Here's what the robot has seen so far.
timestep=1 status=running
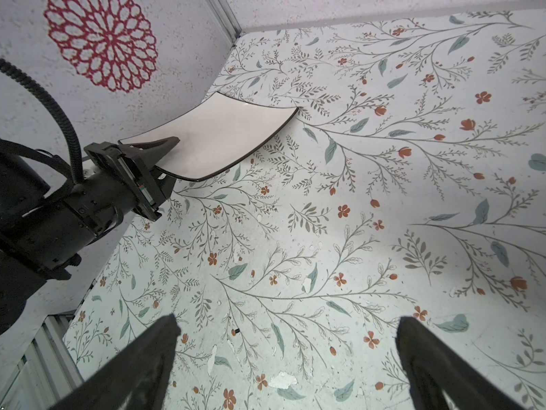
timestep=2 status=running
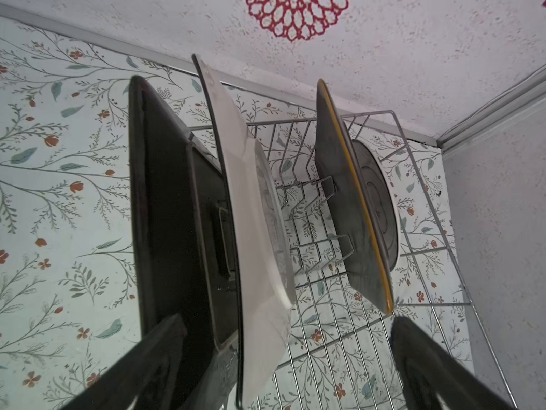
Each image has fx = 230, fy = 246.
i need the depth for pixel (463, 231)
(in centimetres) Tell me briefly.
About 49.3 cm.

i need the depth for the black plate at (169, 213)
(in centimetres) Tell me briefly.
It's roughly 14.8 cm from the lens.

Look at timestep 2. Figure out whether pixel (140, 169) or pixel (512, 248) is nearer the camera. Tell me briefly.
Should be pixel (140, 169).

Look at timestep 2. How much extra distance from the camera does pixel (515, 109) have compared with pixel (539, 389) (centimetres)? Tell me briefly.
6.7 cm farther.

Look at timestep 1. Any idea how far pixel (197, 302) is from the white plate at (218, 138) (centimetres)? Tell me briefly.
Estimated: 23.3 cm.

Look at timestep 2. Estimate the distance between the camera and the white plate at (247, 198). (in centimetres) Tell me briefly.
I'd estimate 15.6 cm.

